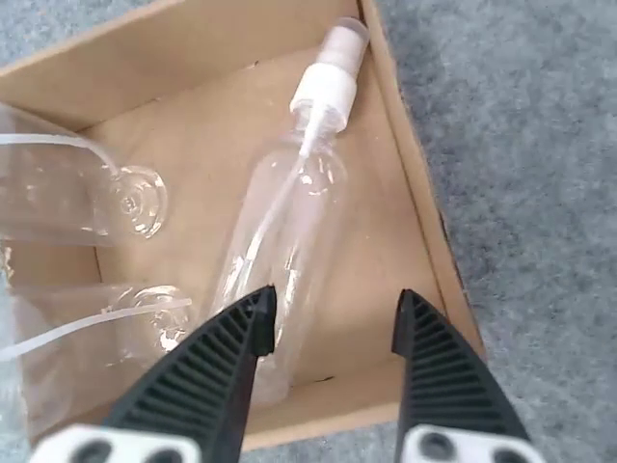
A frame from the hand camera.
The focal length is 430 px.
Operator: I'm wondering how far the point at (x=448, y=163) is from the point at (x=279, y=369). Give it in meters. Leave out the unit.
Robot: 0.118
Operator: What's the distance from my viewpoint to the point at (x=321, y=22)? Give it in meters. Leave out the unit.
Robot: 0.202
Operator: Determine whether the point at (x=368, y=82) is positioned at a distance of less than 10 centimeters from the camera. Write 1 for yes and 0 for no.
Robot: 0
